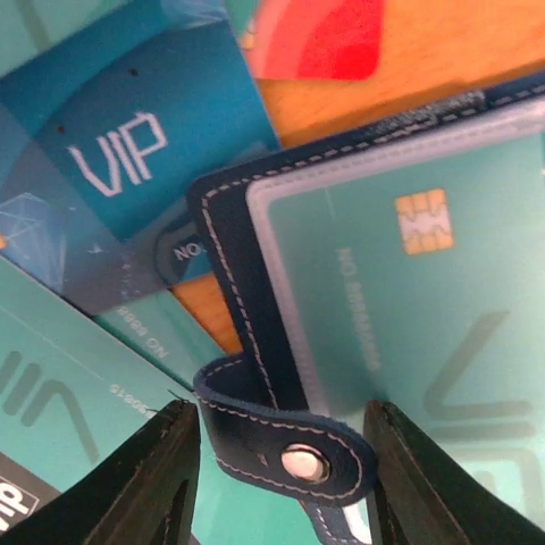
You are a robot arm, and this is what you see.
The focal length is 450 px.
A puck slides from the teal VIP card at [436, 283] horizontally toward the right border of the image. Will it go over the image's central vertical line?
a: no b: yes
a
A scanner reads this picture one horizontal line at a time, beginning with the top line. Which of the red VIP card at [295, 39] or the teal VIP card at [436, 283] does it reach first?
a: the teal VIP card b: the red VIP card
b
Drawing a vertical divider line midway between the teal VIP card at [436, 283] and the red VIP card at [295, 39], which side of it is the teal VIP card at [436, 283] on, right or left?
a: left b: right
b
